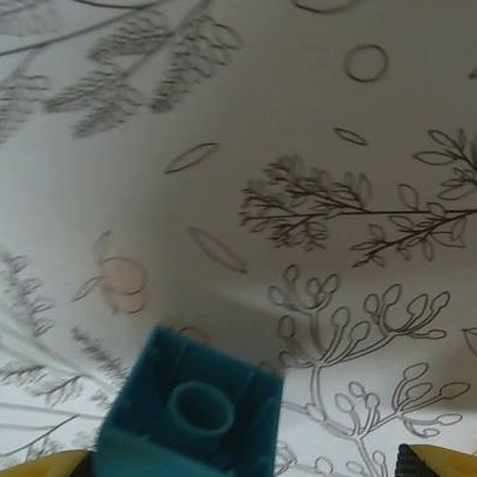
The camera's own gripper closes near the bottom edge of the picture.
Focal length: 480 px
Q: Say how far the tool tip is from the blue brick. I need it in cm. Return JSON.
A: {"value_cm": 1.6}
